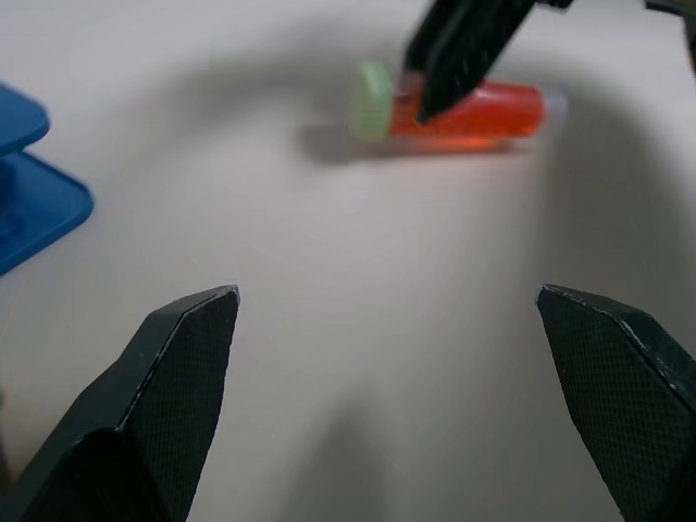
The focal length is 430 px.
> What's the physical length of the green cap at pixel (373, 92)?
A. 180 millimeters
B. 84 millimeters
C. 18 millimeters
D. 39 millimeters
D
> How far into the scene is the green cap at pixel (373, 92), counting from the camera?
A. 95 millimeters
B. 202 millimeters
B
